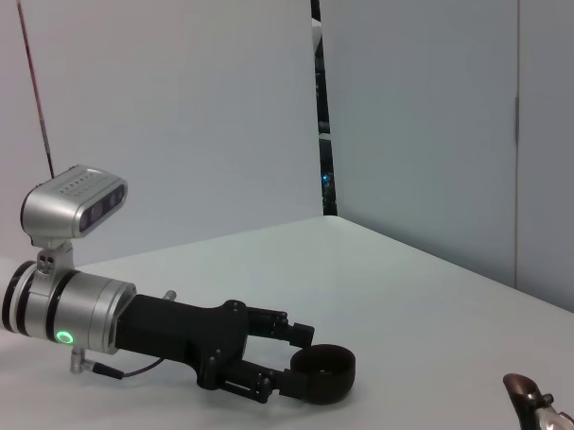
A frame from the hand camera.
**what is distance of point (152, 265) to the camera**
78.7 centimetres

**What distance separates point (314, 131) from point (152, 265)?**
33.1 centimetres

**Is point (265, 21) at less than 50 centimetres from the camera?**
no

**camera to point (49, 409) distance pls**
46.4 centimetres

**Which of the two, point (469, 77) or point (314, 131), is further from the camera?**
point (314, 131)

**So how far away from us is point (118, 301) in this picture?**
41.8 centimetres

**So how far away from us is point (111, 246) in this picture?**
82.3 centimetres

